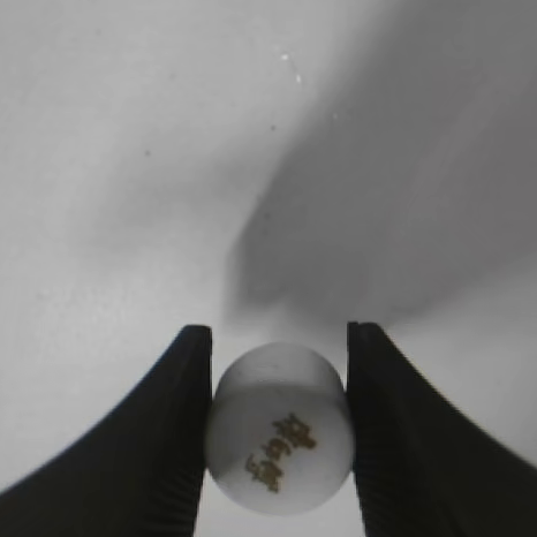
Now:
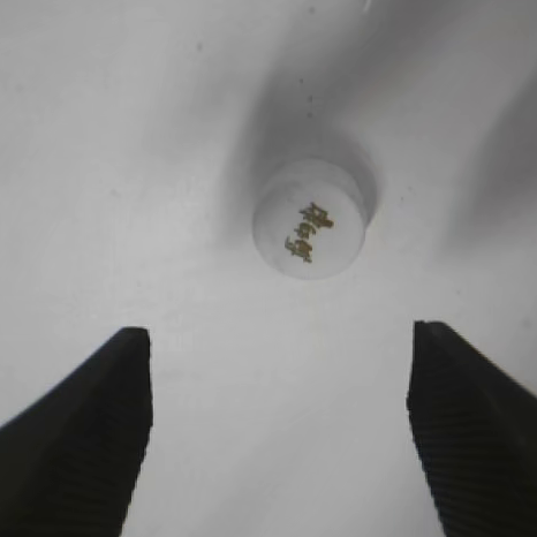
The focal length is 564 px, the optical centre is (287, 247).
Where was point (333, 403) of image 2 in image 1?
out of view
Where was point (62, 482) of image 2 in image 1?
on the gripper
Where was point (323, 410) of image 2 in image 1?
out of view
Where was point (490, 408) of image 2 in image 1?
on the gripper
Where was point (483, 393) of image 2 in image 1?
on the gripper
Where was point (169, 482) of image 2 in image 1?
out of view
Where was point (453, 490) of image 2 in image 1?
on the gripper
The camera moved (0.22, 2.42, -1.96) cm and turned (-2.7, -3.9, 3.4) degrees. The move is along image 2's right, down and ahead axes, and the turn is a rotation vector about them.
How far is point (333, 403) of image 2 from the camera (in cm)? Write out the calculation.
Same point in image 1: out of view, so can't triangulate
Depth by eye: about 15.3 cm
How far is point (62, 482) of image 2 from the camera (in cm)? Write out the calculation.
Same point in image 1: it moves with the camera, so can't triangulate
Depth by eye: about 7.6 cm
